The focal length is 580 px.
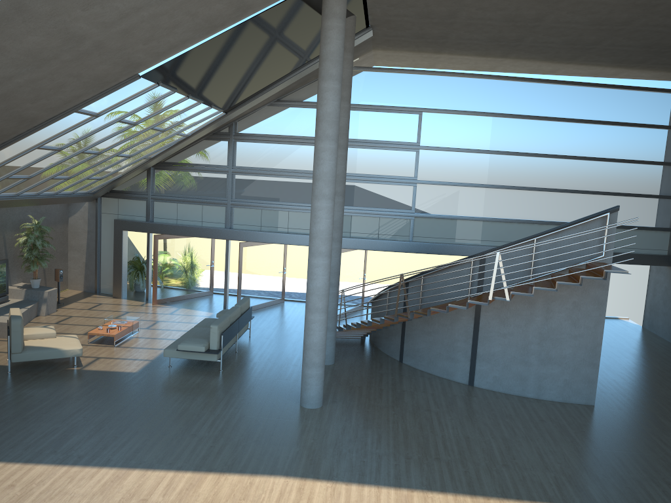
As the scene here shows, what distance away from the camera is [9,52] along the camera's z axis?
676 centimetres

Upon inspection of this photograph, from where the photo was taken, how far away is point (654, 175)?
623 inches

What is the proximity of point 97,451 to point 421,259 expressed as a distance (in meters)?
23.2

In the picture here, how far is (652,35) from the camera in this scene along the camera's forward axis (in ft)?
39.2

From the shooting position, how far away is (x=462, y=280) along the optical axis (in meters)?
11.2

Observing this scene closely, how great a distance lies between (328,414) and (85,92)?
250 inches

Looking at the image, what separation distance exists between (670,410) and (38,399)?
10926 millimetres

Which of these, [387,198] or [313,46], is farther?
[387,198]

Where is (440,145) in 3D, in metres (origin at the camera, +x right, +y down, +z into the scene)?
(2.77, -2.80, 15.28)

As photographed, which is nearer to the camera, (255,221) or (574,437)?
(574,437)

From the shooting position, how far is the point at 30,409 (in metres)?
8.96

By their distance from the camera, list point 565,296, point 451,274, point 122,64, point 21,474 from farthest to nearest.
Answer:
point 451,274 → point 565,296 → point 122,64 → point 21,474

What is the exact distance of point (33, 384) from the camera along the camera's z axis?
993 cm

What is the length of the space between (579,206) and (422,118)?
4930mm

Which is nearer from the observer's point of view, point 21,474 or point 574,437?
point 21,474

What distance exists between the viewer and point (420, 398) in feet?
34.1

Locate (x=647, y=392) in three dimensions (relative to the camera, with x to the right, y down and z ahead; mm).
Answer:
(6158, 2785, 11461)

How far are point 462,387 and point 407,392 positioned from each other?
1.21 meters

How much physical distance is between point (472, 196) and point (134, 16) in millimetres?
10385

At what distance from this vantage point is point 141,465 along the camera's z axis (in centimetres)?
747

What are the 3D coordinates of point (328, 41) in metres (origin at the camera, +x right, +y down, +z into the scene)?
(-0.11, -3.22, 8.91)

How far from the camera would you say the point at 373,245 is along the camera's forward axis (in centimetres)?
1533

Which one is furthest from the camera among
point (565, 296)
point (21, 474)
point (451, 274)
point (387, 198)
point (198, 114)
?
point (387, 198)
